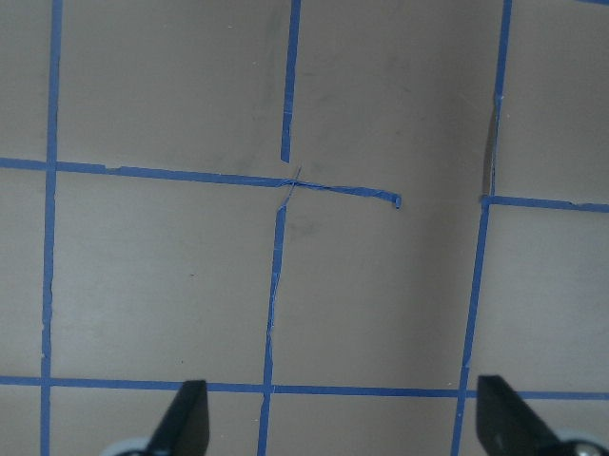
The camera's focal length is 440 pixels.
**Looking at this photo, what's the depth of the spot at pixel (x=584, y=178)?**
Approx. 52.4 cm

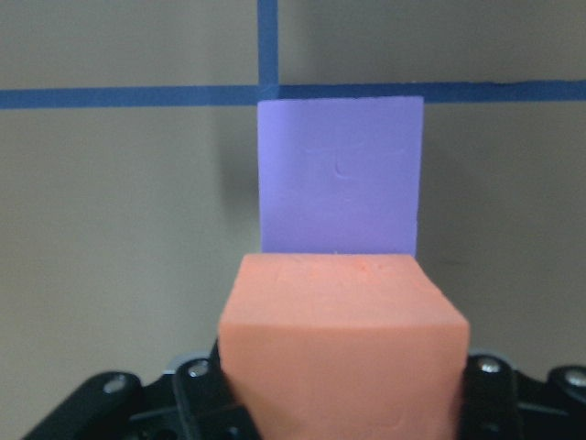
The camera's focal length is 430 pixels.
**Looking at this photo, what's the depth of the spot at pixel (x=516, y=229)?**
Approx. 22.0 cm

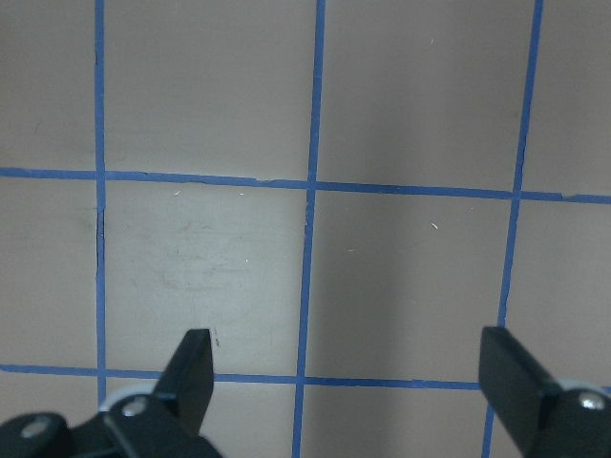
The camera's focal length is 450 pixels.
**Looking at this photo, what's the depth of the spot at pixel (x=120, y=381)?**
Approx. 54.2 cm

